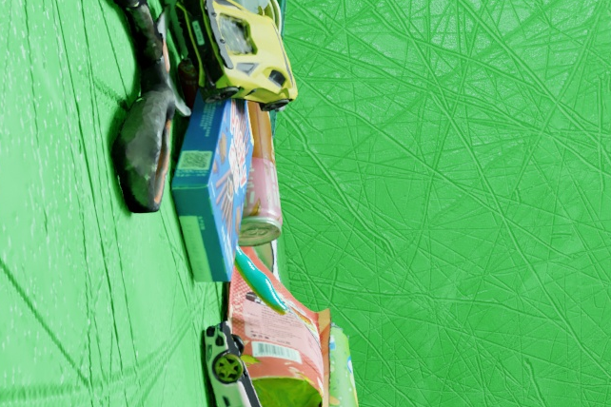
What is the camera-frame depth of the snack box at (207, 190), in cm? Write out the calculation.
Opposite edges: (222, 100), (197, 282)
Physical size across the view ≈ 12.7 cm
Apparent size = √((222 − 197)² + (282 − 100)²) = 184 px
Focal length ≈ 870 px
Depth = focal length × physical size ÷ apparent size = 870 × 12.7 ÷ 184 = 60.0 cm
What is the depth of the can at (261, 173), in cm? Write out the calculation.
Opposite edges: (256, 102), (248, 246)
Physical size across the view ≈ 13.2 cm
Apparent size = √((256 − 248)² + (246 − 102)²) = 144 px
Depth = focal length × physical size ÷ apparent size = 870 × 13.2 ÷ 144 = 79.8 cm
